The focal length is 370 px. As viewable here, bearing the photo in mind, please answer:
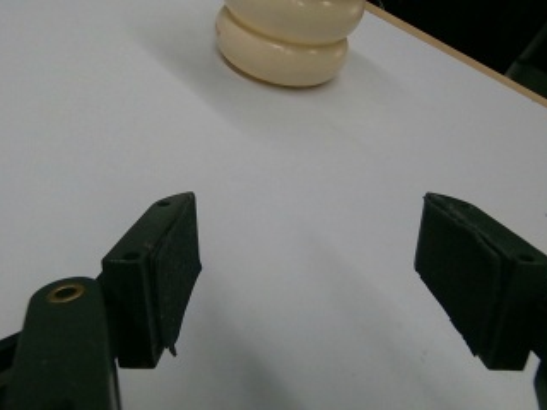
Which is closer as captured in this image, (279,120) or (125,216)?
(125,216)

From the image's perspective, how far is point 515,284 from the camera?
2.70 inches

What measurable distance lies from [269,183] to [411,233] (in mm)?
81

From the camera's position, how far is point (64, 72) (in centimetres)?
22.8

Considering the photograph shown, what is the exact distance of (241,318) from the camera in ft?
0.479

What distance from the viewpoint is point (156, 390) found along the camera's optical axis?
12.3cm

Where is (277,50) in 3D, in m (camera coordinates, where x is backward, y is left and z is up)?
(-0.249, -0.003, 0.104)

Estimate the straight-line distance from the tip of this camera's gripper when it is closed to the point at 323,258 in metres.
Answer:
0.066

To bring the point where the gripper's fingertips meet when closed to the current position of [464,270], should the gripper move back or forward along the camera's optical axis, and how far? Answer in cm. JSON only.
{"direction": "back", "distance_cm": 3.0}

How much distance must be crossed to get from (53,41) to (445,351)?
0.293 metres

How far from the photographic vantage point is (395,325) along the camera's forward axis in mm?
159

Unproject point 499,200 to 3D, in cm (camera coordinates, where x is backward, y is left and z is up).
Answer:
(-23.6, -14.5, 0.3)

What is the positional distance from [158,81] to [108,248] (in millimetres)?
133

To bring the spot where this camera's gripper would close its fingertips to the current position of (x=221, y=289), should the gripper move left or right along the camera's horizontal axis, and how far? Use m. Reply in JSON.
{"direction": "left", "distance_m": 0.031}

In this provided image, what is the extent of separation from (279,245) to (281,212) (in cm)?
2.0

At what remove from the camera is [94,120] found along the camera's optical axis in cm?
20.5

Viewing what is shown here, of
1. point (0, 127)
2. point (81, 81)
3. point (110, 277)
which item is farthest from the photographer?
point (81, 81)

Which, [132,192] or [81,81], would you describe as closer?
[132,192]

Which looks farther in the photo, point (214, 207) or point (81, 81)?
point (81, 81)

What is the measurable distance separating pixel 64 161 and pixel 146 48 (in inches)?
4.91

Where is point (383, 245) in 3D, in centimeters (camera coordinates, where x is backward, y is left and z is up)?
(-18.8, -5.6, -2.0)

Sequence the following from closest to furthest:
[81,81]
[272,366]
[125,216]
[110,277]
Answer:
[110,277], [272,366], [125,216], [81,81]

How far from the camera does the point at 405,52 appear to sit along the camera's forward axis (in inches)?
14.44

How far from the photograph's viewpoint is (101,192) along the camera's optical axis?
0.173 m

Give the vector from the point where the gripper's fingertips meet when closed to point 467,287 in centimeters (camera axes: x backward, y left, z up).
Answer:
(3.1, -3.3, -1.2)

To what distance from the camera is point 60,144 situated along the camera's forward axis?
0.188m

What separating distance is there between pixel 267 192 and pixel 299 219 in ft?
0.076
